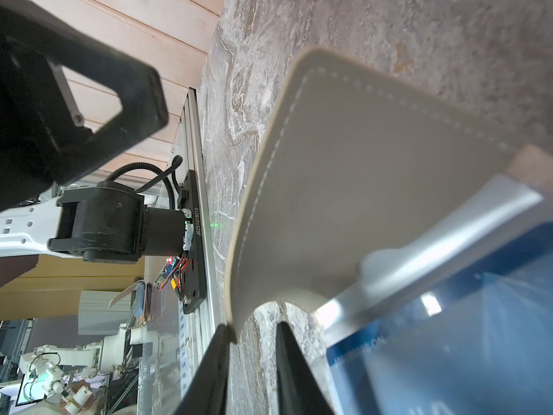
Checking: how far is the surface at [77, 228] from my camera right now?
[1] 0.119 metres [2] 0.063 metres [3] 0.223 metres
3
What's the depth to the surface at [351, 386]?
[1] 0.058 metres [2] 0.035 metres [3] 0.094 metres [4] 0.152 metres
3
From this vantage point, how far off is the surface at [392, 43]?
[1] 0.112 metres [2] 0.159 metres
1
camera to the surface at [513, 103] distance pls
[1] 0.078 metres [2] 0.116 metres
1
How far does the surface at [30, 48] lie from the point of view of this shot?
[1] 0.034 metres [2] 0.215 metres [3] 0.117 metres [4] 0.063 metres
4
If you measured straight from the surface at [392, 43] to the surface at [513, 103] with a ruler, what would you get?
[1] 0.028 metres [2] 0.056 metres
2
